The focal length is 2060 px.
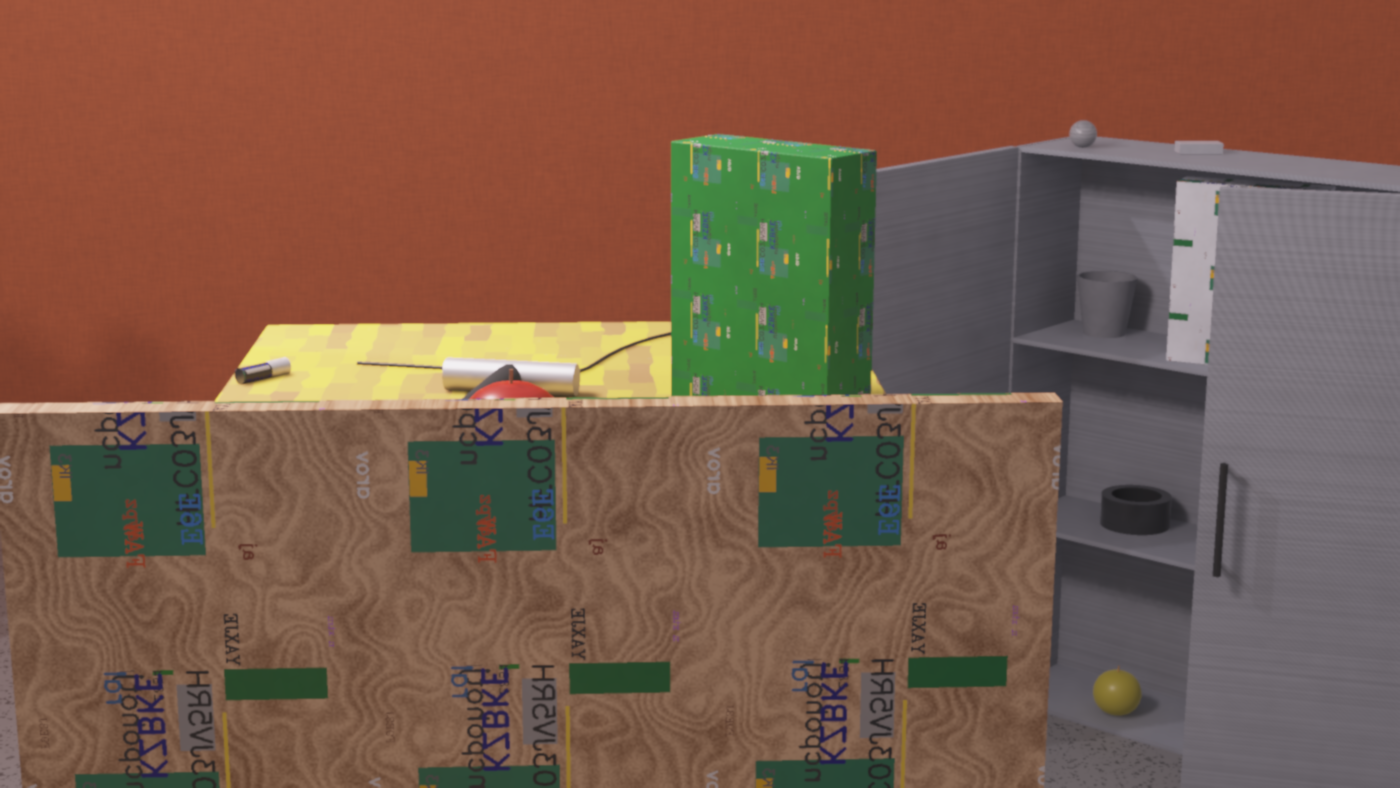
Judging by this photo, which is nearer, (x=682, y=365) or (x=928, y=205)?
(x=682, y=365)

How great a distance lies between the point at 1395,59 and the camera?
4.49 meters

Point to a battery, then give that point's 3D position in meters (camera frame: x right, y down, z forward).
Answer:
(262, 371), at (-0.367, -0.019, 1.727)

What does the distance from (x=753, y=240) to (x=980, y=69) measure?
2951 mm

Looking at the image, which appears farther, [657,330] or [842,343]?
[657,330]

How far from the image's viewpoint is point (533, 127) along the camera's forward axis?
439.6 centimetres

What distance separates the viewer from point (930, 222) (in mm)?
2895

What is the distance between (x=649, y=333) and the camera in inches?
75.38

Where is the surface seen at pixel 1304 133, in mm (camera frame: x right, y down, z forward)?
(1325, -571, 4518)

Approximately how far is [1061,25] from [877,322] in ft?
5.93

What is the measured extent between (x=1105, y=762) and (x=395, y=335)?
1.54 metres

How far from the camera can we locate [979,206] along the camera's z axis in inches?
117.39

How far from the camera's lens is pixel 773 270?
5.208 ft

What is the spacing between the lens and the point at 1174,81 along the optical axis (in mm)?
4469

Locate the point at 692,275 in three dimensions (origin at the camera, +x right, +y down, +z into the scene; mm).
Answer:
(-6, -94, 1640)

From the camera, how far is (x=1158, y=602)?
3226 mm

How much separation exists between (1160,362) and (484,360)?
1.51 meters

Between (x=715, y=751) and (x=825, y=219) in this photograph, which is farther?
(x=825, y=219)
